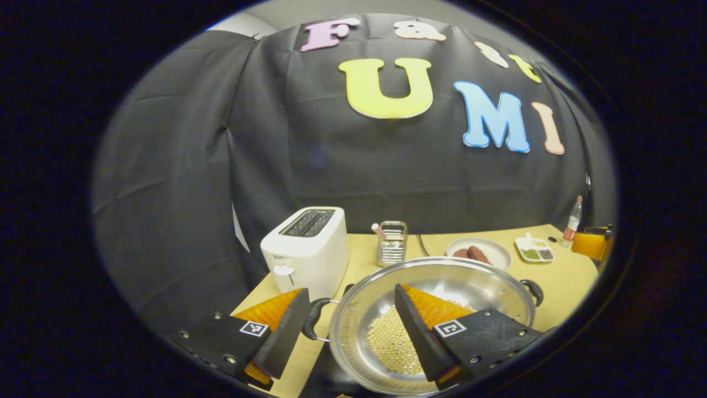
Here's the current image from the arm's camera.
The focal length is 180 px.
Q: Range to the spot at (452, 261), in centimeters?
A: Roughly 25.6 cm.
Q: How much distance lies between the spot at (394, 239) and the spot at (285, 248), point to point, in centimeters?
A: ~29.4 cm
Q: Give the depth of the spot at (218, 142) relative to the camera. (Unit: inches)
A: Its depth is about 21.1 in.
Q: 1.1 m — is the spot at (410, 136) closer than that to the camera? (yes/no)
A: yes
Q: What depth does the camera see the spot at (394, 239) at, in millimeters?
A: It's 460 mm away.
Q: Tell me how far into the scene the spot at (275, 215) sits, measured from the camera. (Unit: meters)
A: 0.680 m or so.
